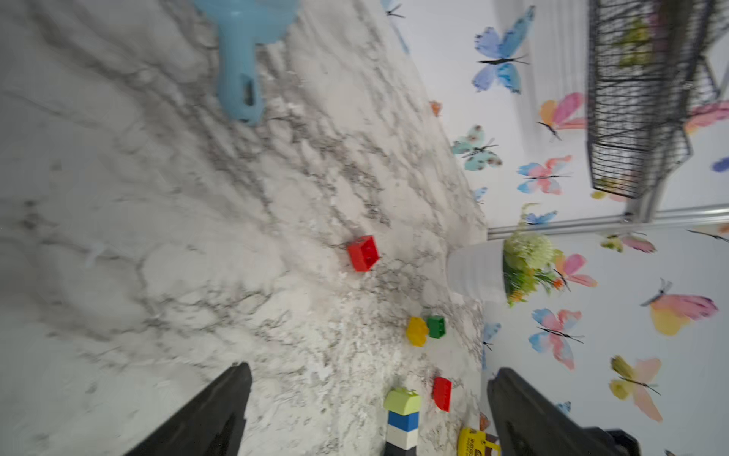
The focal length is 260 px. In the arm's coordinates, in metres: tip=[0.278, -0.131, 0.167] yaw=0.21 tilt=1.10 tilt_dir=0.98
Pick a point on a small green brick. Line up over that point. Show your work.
Small green brick: at (403, 401)
Going straight down, the gripper lands at: (195, 335)
Gap right in the image ≈ 0.247 m
Gap up in the image ≈ -0.107 m
Image right, in the arm's axes = (cos(yaw), sin(yaw)) = (cos(0.21), sin(0.21)) = (0.978, 0.208)
Image up, in the arm's axes = (-sin(yaw), cos(yaw)) = (-0.208, 0.978)
Move = gap right · image right + gap up · image up = 0.247 · (0.978, 0.208) + (-0.107) · (-0.208, 0.978) = (0.264, -0.053) m
New position = tip + move = (0.278, -0.131) + (0.264, -0.053) = (0.542, -0.184) m
Length of the move = √(0.264² + (-0.053)²) = 0.269 m
Lined up before moving (within 0.02 m)? 0.269 ≥ 0.02, so no
